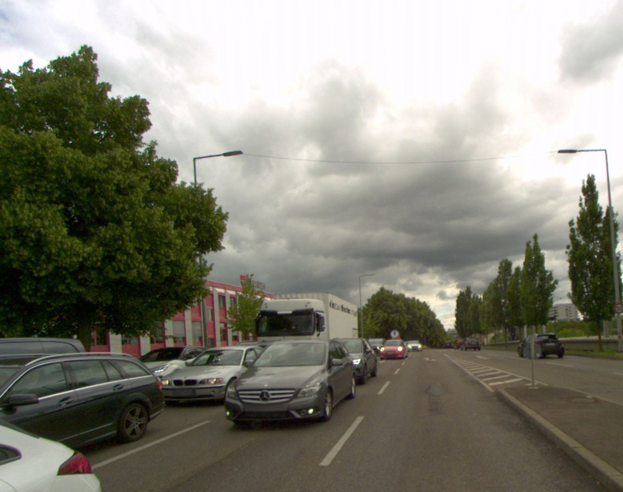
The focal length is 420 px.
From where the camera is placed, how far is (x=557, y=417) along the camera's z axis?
231 inches

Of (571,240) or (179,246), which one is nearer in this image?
(179,246)

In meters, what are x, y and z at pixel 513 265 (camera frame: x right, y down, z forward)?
(22.31, 1.63, 43.09)

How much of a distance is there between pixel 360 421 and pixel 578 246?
848 inches

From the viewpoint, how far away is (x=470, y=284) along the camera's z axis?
70806mm

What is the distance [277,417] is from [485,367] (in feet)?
44.6

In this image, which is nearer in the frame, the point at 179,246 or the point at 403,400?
the point at 403,400

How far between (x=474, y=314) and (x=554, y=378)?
49.7m

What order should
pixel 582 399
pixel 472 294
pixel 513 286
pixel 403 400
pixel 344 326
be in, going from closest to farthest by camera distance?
pixel 582 399 → pixel 403 400 → pixel 344 326 → pixel 513 286 → pixel 472 294

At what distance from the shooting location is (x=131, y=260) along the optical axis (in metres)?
15.5

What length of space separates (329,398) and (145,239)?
10.3 metres

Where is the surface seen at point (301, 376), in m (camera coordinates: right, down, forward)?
(-0.16, 2.36, 7.62)

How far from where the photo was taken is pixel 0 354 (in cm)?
965

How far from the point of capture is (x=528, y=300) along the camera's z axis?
31847 mm

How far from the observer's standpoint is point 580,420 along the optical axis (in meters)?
5.58

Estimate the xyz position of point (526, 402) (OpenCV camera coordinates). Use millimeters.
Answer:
(4372, 3130, 7434)

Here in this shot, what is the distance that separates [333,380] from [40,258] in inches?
363

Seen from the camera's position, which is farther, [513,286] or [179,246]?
[513,286]

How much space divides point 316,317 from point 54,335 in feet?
29.4

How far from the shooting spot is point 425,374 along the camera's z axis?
1599 cm

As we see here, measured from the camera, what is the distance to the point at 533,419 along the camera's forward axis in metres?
5.91

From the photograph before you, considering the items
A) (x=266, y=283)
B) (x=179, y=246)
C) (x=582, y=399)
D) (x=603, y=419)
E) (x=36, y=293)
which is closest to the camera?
(x=603, y=419)

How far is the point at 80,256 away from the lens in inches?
522
